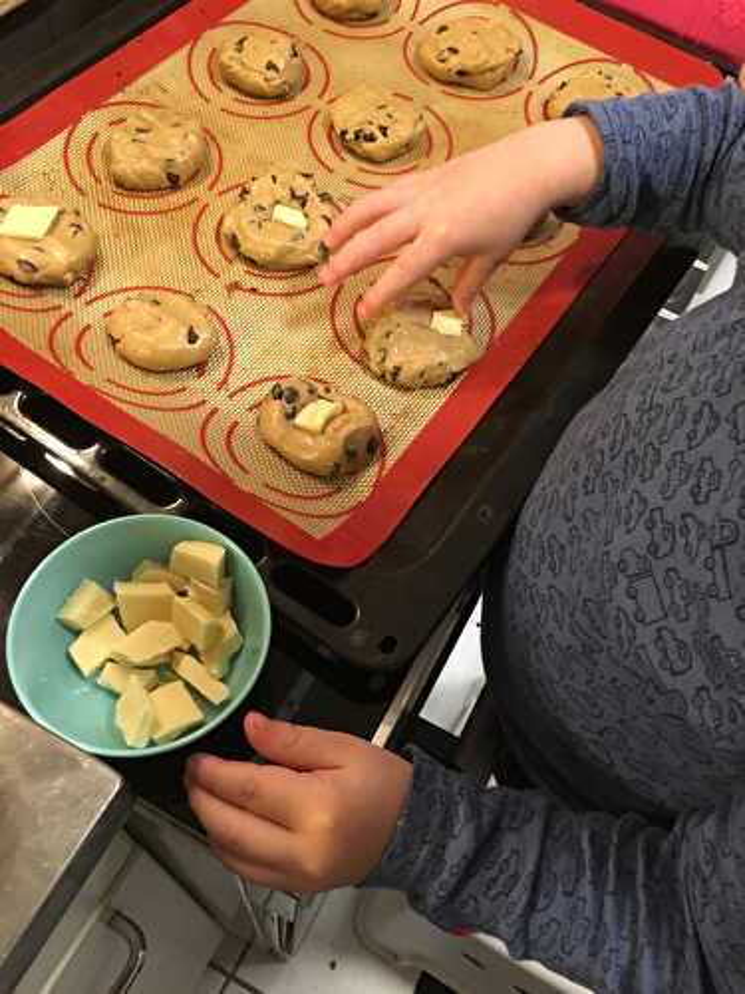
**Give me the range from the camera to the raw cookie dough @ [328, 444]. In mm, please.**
646 mm

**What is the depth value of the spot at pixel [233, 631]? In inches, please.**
22.9 in

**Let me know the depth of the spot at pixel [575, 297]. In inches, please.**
28.3 in

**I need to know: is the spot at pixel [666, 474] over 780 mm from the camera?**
nope

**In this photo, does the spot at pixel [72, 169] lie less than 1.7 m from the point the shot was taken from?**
yep

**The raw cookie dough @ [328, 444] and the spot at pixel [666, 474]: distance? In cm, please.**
16.8 cm

